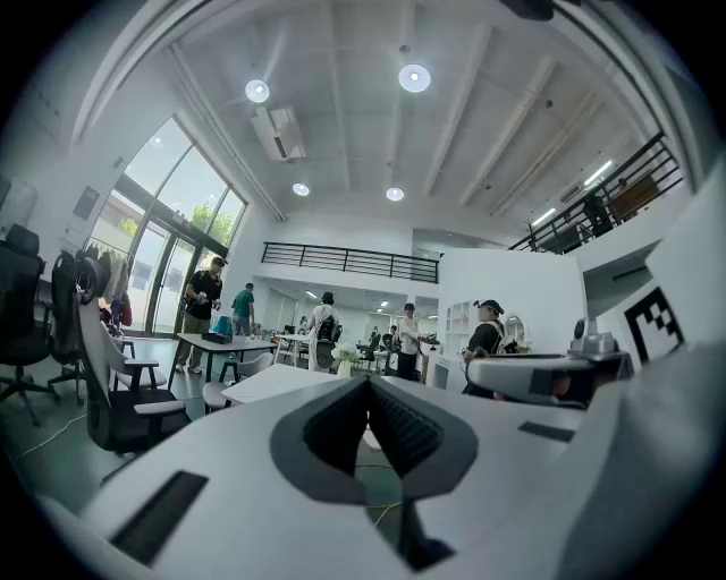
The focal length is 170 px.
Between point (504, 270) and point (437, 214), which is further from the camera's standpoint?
point (437, 214)

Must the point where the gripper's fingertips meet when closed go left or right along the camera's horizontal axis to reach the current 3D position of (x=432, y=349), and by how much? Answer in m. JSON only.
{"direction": "right", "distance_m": 1.673}

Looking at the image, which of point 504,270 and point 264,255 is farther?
point 264,255

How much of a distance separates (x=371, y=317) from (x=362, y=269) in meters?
3.69

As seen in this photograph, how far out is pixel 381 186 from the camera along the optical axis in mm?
5353

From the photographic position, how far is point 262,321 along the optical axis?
6.02 m

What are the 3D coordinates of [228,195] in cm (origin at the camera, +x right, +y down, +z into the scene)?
(-386.5, -275.3, 377.3)

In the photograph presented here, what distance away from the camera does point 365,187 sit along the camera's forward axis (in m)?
5.52

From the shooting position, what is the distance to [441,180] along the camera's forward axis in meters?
4.79

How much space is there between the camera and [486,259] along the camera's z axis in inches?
114.41

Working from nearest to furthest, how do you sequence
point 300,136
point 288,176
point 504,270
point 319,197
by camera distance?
point 504,270 → point 300,136 → point 288,176 → point 319,197

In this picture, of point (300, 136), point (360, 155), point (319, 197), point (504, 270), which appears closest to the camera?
point (504, 270)

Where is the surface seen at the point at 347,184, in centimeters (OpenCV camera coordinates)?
(-55.7, -366.4, 527.2)

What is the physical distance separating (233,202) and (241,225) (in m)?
0.76

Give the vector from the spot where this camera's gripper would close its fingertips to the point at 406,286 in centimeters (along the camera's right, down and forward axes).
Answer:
(124.6, -21.4, 486.1)

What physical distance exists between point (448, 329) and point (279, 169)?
689.5 cm

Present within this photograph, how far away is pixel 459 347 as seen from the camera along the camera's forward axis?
3154 millimetres

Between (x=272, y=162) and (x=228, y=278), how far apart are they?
12.790ft

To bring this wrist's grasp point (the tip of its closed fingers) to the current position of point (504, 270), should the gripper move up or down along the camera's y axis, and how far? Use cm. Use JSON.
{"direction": "up", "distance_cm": 41.7}

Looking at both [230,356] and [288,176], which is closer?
[230,356]

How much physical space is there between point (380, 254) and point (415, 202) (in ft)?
8.13

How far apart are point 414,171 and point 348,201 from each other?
247.1 cm

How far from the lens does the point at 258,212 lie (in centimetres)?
488.3

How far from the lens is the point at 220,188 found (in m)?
3.43

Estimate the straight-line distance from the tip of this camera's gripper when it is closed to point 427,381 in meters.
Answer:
4.06

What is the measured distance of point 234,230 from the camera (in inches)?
170.02

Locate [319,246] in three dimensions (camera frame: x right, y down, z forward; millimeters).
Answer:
(-1465, -1483, 5430)
